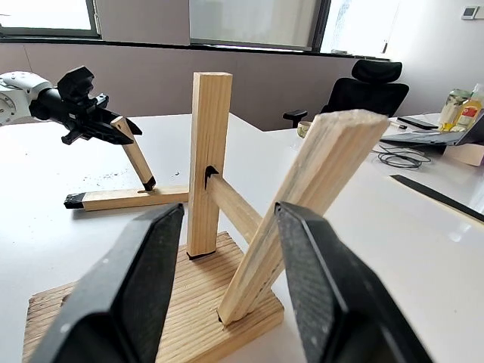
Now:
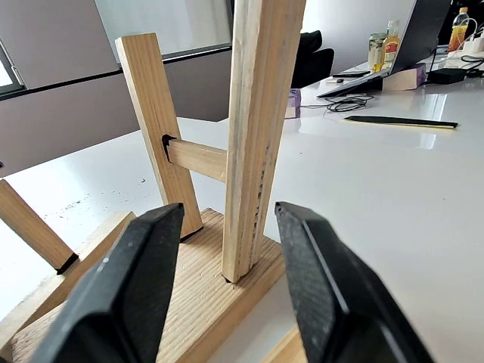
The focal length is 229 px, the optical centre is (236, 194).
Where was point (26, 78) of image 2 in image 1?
[103, 29]
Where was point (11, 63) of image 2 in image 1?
[95, 11]
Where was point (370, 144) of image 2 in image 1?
[406, 217]
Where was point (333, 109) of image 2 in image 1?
[383, 159]
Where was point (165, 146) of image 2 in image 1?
[207, 176]
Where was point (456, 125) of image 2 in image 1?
out of view
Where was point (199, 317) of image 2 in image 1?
[184, 346]
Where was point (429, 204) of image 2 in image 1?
[436, 312]
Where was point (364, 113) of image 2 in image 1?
[412, 177]
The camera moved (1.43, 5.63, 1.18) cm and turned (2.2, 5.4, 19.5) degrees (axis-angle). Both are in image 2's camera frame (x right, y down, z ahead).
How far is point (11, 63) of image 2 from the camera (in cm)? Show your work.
In image 1: (95, 11)
Lens distortion: too large to triangulate
Depth ≈ 100.1 cm
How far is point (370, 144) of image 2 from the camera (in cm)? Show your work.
In image 1: (406, 217)
Lens distortion: small
With the camera's turn undone = (406, 217) rotated by (-2.2, -5.4, -19.5) degrees = (374, 173)
Disparity in y = 173 - 144 = 29 px
Pixels from centre = 173 - 194 = -21 px
Depth = (focal length × move down - pixels from centre × move ahead) / disparity = (229 × 5.63 - (-21) × 1.18) / 29 = (1289.27 - (-24.78)) / 29 = 1314.05 / 29 = 45.3 cm
